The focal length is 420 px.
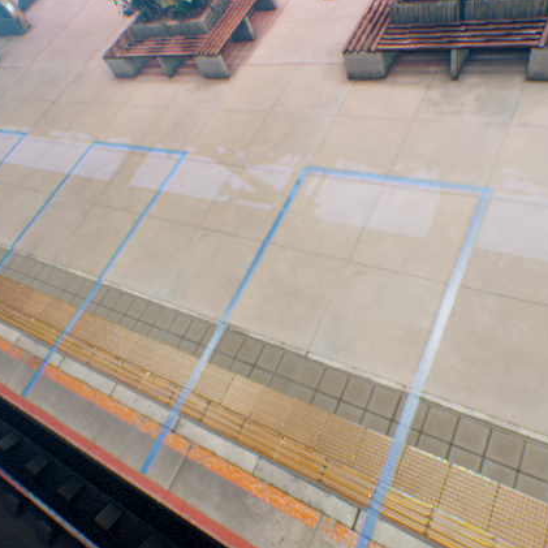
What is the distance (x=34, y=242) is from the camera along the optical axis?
9.41m

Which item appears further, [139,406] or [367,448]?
[139,406]

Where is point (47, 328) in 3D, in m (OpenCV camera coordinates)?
(-4.15, 1.03, 7.85)

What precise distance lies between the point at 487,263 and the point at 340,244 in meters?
2.11

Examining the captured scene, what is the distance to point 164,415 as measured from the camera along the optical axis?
19.7ft

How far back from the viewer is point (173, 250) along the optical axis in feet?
25.3

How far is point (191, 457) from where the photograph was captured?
5.54 meters

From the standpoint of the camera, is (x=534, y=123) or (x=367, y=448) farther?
(x=534, y=123)

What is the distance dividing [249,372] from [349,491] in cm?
207

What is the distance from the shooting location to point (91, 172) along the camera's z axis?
10075mm

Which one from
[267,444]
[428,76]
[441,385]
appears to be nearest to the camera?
[441,385]

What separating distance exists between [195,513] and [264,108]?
7.58 meters

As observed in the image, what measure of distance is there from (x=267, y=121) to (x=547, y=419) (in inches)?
281

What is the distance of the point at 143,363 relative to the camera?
664 cm

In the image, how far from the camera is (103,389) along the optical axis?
665cm

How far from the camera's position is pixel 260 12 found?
11172 mm

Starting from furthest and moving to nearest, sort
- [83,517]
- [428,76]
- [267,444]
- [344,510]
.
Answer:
[428,76] > [83,517] > [267,444] > [344,510]

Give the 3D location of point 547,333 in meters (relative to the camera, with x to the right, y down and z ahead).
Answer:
(3.23, 0.71, 4.71)

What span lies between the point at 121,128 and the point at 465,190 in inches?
326

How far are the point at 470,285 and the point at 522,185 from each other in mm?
1784

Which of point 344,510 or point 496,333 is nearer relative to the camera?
point 344,510

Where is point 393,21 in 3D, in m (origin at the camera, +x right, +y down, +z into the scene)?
(2.22, -4.59, 7.83)

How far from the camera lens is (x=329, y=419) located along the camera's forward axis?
5.12 meters
